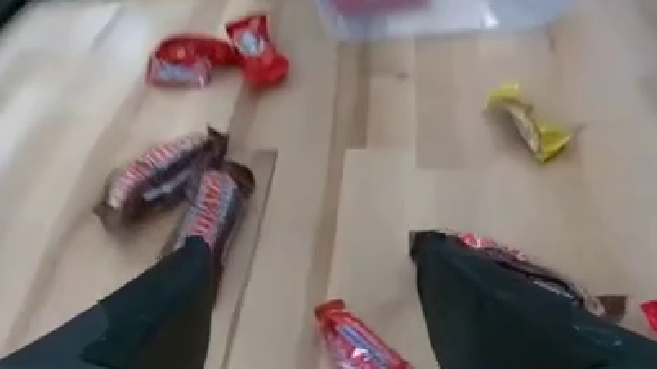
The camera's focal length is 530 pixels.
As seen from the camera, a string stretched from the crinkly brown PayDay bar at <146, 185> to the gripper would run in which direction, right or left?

Right.

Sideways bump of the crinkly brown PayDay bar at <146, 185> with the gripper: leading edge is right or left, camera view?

Left.

